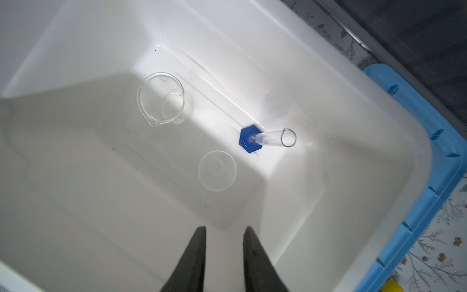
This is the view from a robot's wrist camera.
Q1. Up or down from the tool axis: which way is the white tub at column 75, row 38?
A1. up

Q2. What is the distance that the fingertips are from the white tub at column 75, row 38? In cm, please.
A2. around 22.8 cm

